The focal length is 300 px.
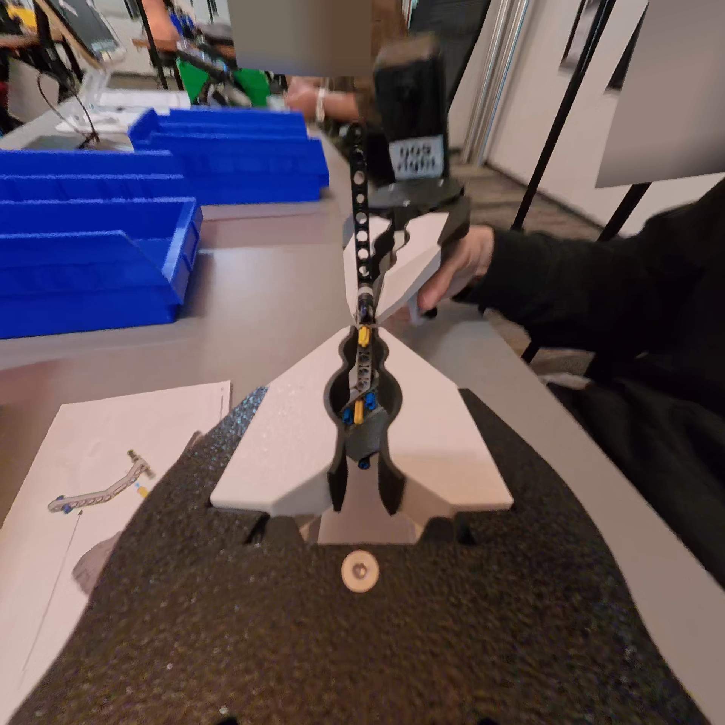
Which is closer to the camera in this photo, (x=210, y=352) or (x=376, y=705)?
(x=376, y=705)

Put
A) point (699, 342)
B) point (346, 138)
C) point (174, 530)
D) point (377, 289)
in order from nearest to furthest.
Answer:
point (174, 530) → point (377, 289) → point (699, 342) → point (346, 138)

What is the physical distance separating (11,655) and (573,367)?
1584 mm

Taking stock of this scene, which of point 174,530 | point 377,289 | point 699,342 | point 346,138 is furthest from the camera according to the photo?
point 346,138

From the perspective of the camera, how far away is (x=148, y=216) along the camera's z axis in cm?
40.1

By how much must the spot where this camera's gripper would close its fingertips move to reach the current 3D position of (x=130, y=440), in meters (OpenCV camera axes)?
(-0.174, 0.073, 0.076)

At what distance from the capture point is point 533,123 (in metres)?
2.742

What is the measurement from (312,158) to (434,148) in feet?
1.199

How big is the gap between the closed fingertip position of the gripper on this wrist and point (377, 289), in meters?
0.033

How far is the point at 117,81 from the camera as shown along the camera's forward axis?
4732 mm

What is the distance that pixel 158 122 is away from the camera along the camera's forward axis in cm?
57.3

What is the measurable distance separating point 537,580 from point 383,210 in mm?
235

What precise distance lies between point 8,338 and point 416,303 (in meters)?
0.383

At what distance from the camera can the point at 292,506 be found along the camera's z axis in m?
0.065

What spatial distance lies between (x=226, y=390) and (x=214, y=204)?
425 millimetres

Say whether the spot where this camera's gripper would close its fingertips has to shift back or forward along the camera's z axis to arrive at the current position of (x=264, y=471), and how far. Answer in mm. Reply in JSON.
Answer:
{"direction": "back", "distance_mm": 82}

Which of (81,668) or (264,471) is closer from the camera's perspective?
(81,668)

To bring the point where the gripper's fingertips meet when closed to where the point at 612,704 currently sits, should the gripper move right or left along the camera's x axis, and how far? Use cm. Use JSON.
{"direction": "right", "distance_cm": 3.1}

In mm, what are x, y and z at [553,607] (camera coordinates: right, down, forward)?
(29, 37, 46)

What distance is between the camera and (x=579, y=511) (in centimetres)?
6.3

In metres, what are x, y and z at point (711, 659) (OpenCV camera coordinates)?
(0.191, 0.162, 0.166)

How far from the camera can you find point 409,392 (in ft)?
0.312

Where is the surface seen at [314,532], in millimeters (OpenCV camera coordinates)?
(-31, 108, 193)

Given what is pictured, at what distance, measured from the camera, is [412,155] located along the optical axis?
237 millimetres

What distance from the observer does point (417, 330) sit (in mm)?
333

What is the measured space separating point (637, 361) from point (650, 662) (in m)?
0.347

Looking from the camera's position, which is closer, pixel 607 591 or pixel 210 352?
pixel 607 591
